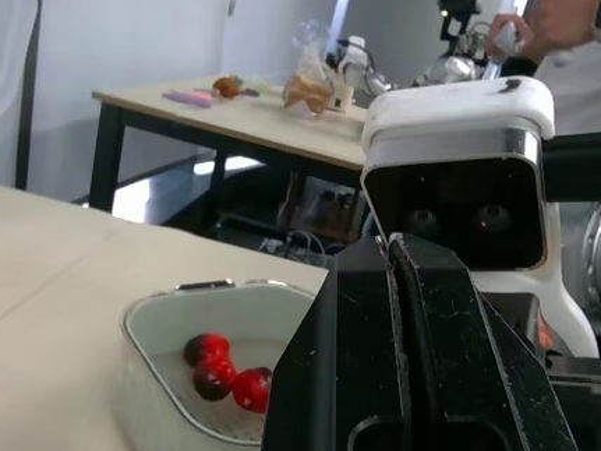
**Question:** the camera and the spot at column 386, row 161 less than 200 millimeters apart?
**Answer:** Yes

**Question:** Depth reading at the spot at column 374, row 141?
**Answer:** 133 millimeters

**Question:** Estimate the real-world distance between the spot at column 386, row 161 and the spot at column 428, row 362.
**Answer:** 73 millimeters

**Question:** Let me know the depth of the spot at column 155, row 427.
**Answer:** 299 millimeters

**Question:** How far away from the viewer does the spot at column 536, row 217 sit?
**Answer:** 127 millimeters

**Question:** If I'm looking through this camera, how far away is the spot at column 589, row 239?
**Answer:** 232 millimeters

